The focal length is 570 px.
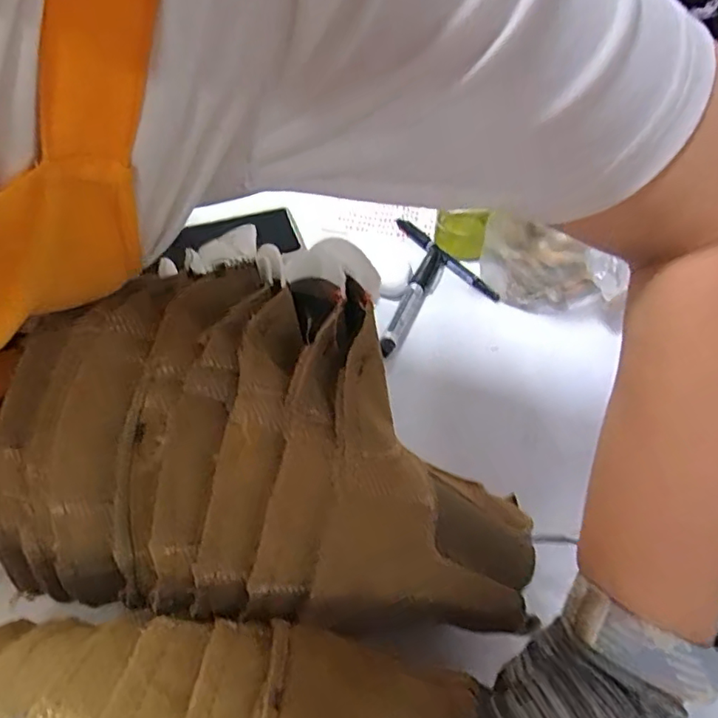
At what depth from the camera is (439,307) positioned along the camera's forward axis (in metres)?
0.546

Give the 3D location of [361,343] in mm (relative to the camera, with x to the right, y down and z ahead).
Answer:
(1, -8, 311)

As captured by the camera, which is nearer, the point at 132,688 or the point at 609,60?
the point at 609,60

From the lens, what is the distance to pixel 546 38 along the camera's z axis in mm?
182

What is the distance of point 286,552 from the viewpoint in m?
0.268

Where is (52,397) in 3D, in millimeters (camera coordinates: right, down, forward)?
(-155, 19, 290)

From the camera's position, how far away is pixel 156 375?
286 millimetres

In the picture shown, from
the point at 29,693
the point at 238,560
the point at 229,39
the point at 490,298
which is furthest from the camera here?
the point at 490,298

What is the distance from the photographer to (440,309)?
1.788 ft

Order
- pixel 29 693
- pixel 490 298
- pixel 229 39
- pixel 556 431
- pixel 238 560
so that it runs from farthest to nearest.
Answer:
pixel 490 298, pixel 556 431, pixel 238 560, pixel 29 693, pixel 229 39

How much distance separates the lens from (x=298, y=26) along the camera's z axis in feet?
0.573

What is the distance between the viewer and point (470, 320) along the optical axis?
21.08 inches

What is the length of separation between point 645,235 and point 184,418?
219mm

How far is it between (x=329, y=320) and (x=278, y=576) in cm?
13.9

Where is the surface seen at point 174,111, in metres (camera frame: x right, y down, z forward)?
(-0.064, -0.086, 0.198)

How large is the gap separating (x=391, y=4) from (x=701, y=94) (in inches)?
4.61

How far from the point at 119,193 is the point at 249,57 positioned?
0.081 meters

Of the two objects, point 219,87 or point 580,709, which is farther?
point 580,709

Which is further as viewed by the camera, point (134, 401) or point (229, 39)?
point (134, 401)

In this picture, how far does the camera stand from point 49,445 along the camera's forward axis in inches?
11.04

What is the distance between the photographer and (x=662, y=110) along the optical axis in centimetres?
19.9

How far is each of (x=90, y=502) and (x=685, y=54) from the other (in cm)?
30.8

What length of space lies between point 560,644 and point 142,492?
20.6 cm
